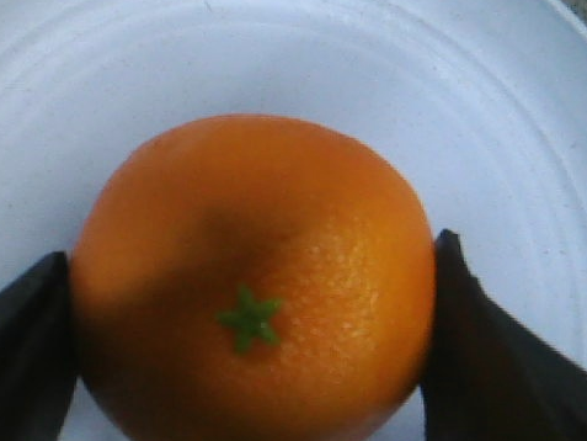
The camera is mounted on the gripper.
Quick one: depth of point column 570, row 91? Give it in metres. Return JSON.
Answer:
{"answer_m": 0.173}
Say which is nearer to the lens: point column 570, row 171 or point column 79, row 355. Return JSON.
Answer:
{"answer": "point column 79, row 355"}
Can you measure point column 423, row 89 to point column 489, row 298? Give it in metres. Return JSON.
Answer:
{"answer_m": 0.102}
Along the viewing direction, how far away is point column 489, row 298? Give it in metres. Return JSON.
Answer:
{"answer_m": 0.099}
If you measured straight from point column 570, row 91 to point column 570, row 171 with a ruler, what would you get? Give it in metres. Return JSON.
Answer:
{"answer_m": 0.023}
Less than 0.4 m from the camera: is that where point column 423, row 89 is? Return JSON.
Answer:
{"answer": true}
